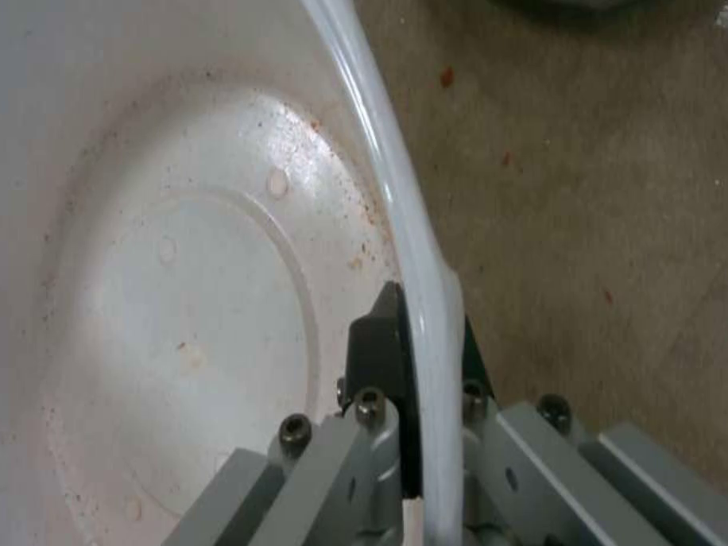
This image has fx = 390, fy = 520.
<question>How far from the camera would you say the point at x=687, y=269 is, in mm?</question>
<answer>551 mm</answer>
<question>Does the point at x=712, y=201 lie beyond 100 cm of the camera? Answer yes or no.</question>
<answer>no</answer>
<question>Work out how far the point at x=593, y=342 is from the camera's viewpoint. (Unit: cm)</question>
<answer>61.0 cm</answer>
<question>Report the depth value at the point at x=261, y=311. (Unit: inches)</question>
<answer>7.7 in</answer>
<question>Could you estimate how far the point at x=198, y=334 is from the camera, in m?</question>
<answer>0.200 m</answer>
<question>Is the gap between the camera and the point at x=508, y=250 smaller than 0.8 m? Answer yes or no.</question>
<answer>yes</answer>
